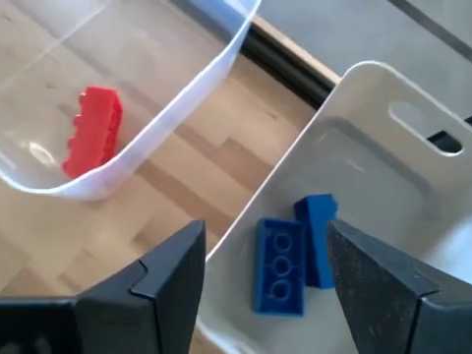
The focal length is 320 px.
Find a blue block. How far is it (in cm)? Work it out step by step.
Position in the image: (279, 269)
Edges: (279, 314), (281, 220)
Span in the image = sqrt((281 - 279)**2 + (314 - 220)**2) = 94 px
Physical span ~ 6.4 cm
Depth = focal length * physical span / span in the image = 320 * 6.4 / 94 = 21.8 cm
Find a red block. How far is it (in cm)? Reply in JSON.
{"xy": [91, 143], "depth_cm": 21.1}
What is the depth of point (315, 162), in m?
0.269
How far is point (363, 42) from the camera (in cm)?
137.2
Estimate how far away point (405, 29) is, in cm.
144.3
